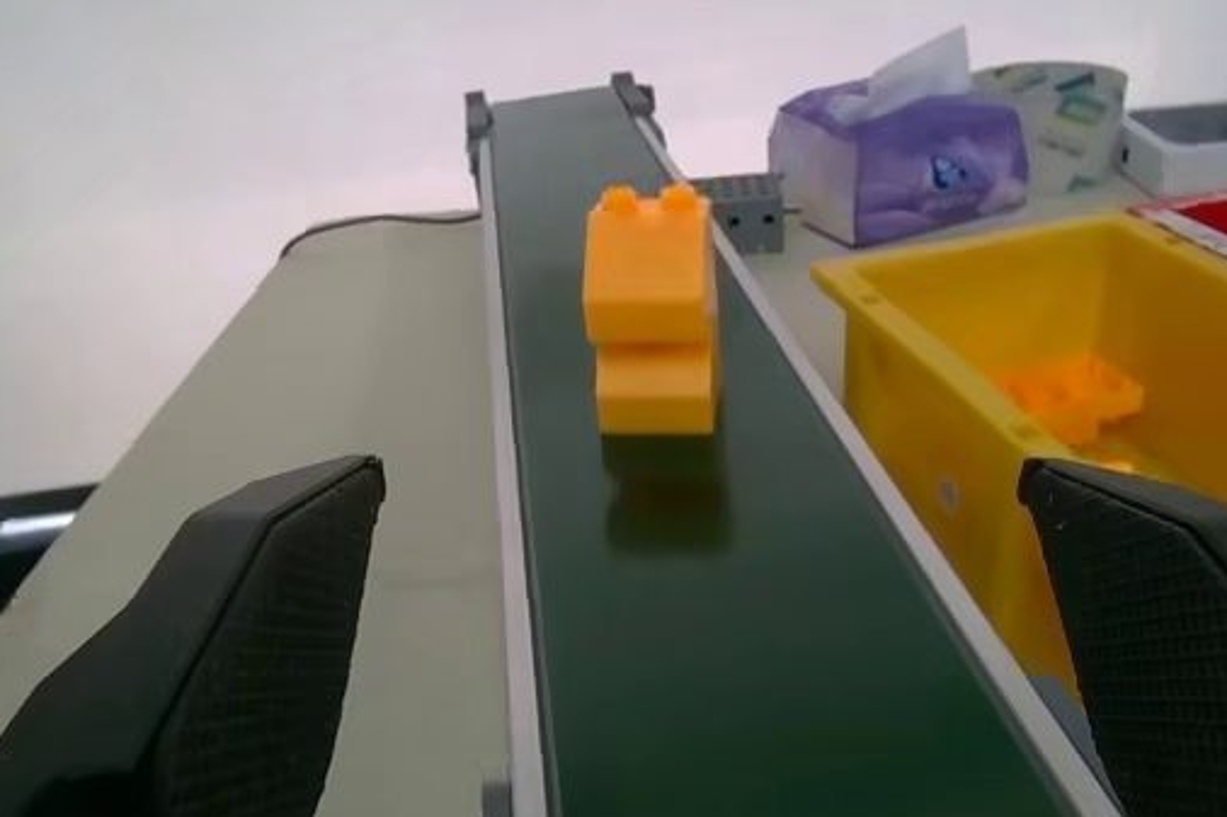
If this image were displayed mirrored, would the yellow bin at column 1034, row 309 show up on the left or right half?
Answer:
left
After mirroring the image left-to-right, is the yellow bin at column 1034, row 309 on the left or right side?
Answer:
left
